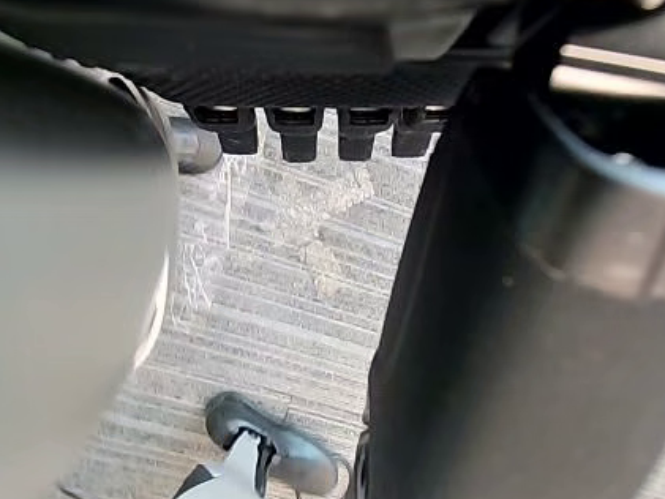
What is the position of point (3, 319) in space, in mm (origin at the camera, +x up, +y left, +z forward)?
(-14, 66, 94)

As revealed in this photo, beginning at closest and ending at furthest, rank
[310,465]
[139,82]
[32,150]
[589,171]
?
[589,171] → [139,82] → [32,150] → [310,465]

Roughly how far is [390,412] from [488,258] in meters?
0.027

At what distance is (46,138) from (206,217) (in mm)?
481

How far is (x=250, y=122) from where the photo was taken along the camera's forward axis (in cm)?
11.2

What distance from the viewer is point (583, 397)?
4.4cm

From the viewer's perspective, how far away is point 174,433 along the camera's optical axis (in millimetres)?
617

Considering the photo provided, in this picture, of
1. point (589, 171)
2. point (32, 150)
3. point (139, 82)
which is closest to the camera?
point (589, 171)

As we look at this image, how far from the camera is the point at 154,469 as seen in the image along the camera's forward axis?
24.51 inches

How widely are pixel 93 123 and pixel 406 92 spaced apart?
88 millimetres

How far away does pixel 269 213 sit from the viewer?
58.2 cm

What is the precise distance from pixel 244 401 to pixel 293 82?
59.8 centimetres

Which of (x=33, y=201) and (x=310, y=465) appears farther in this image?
(x=310, y=465)

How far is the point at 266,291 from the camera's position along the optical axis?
599 mm

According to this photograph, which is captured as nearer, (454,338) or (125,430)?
(454,338)

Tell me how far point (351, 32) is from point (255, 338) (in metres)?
0.588

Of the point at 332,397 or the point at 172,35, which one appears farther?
the point at 332,397

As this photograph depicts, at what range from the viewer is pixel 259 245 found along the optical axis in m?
0.587

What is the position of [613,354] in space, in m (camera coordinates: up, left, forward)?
(-0.009, -0.024, 0.042)

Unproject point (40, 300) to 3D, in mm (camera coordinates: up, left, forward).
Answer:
(-11, 63, 101)

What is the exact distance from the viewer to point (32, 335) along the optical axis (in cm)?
10.1

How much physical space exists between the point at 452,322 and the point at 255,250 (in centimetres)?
55.0

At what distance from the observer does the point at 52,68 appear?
0.109m
